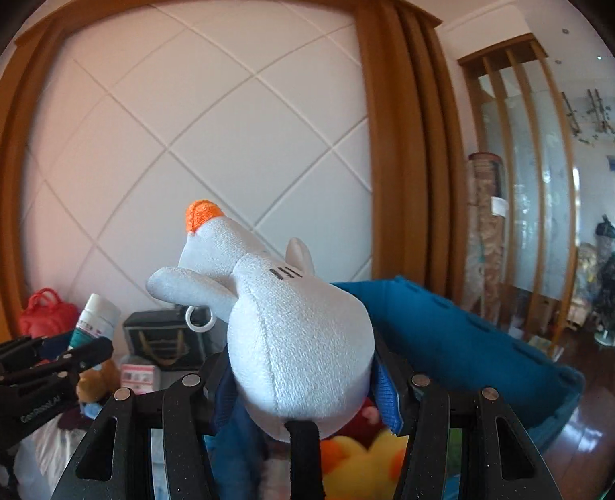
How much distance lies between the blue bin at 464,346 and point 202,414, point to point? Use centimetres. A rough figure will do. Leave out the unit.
43
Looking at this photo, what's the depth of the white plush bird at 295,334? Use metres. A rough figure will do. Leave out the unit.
0.09
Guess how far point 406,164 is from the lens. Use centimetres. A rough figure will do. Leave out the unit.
84
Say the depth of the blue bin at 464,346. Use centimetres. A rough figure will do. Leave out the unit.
34
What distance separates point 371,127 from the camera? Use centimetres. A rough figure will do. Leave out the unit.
82
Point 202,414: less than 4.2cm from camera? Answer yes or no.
No
